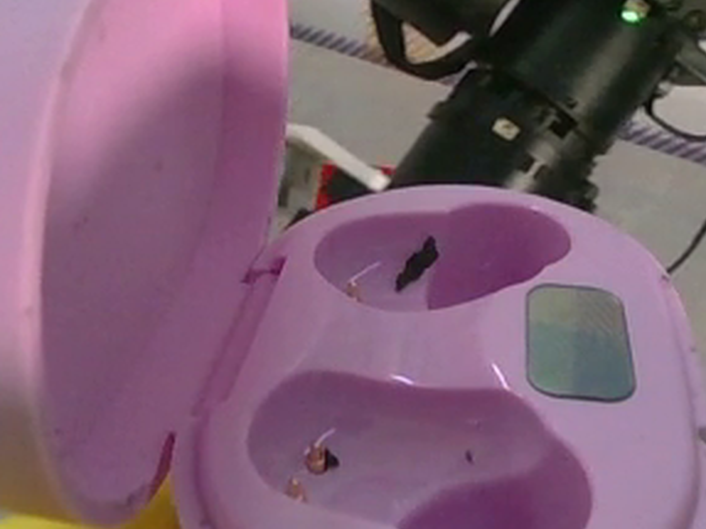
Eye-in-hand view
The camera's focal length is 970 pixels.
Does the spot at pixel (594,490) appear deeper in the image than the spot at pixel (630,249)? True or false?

False.

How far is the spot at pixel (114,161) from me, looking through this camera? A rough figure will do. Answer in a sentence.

In camera coordinates, the spot at pixel (114,161) has a depth of 0.08 m.

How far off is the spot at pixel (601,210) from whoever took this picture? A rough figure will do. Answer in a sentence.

From the viewpoint of this photo, the spot at pixel (601,210) is 0.62 m away.

